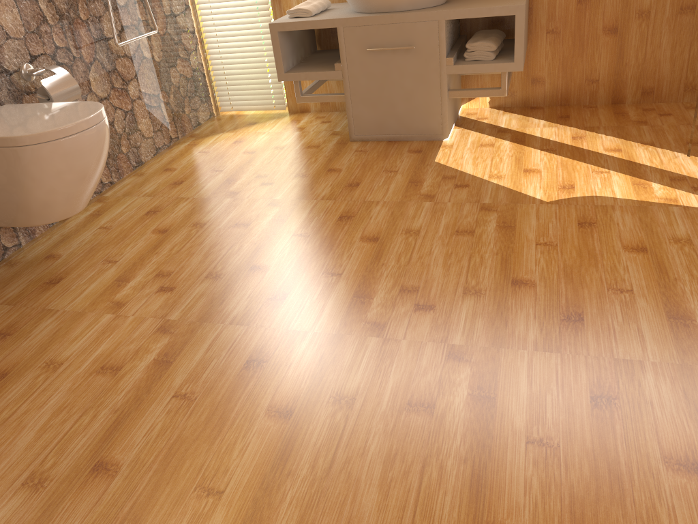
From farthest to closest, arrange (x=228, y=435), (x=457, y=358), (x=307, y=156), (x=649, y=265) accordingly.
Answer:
(x=307, y=156)
(x=649, y=265)
(x=457, y=358)
(x=228, y=435)

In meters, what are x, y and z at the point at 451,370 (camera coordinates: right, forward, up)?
(0.25, 1.45, -0.26)

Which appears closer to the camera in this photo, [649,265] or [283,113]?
[649,265]

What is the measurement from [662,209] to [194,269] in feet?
5.18

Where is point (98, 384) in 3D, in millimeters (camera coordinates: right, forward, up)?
(-645, 1556, -315)

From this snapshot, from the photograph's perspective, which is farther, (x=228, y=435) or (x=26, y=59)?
(x=26, y=59)

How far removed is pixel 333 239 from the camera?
2098 millimetres

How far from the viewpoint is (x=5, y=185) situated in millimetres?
1902

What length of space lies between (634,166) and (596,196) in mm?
315

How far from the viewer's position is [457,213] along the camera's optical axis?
7.10 ft

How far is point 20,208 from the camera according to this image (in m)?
1.96

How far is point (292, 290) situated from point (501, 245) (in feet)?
2.23

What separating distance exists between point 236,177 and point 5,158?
3.38 ft

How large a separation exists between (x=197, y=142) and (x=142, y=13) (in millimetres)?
666

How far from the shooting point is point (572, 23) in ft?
9.45

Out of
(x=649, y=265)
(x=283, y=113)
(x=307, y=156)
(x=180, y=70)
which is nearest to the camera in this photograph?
(x=649, y=265)

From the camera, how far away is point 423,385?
55.8 inches

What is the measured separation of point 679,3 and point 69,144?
8.62 ft

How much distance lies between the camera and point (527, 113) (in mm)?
3036

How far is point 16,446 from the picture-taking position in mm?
1393

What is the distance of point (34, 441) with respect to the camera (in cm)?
140

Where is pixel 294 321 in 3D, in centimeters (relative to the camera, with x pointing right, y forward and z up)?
(-15, 170, -17)

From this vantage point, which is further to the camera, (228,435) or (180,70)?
(180,70)
